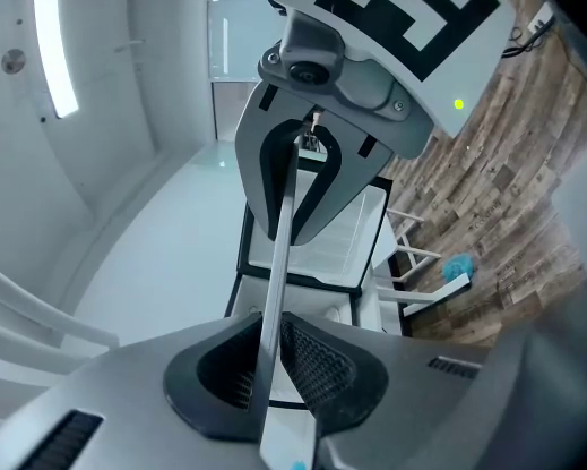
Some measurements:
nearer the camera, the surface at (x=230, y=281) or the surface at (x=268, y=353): surface at (x=268, y=353)
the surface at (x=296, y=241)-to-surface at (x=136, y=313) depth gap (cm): 66.2
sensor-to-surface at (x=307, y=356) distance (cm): 7.5
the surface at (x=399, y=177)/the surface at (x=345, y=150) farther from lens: surface at (x=399, y=177)
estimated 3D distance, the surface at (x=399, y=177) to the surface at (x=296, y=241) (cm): 188.5
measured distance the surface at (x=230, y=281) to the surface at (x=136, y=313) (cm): 69.4
